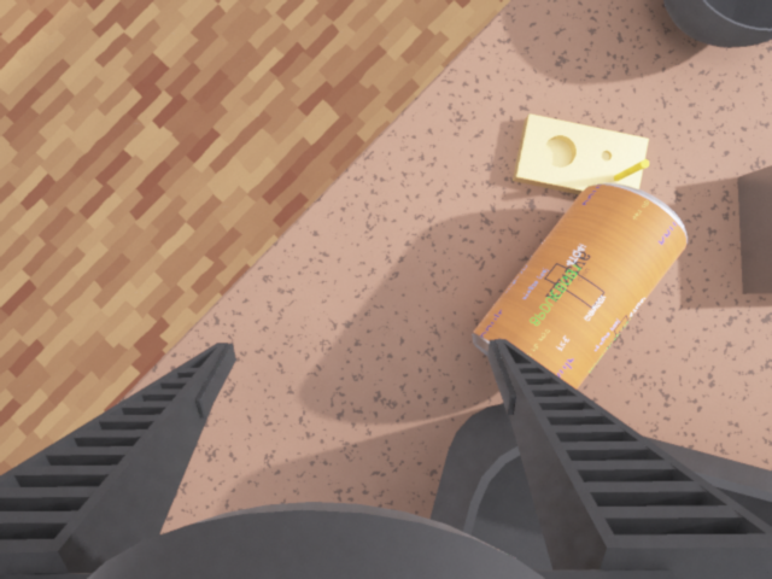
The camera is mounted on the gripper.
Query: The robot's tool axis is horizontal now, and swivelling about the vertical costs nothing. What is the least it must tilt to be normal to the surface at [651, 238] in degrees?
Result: About 83 deg.
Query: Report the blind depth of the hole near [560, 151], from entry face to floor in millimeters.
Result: About 7 millimetres.
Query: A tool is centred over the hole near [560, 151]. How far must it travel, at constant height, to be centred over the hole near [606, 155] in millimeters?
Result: About 31 millimetres.
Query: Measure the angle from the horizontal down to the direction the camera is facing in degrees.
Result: About 89 deg.
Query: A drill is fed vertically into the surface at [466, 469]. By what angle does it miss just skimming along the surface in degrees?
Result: About 0 deg.
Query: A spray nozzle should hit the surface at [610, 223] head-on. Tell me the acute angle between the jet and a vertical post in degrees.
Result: About 31 deg.
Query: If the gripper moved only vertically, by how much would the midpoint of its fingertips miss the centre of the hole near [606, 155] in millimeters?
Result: About 192 millimetres.
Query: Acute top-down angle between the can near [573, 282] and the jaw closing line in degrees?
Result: About 51 deg.
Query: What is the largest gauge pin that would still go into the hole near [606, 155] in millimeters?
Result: About 7 millimetres.
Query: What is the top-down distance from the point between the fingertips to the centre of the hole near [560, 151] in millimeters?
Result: About 170 millimetres.
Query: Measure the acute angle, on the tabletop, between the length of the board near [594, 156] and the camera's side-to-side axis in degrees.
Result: About 12 deg.
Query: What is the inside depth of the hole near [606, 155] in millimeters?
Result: About 3 millimetres.
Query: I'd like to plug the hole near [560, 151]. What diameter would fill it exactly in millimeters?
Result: About 22 millimetres.
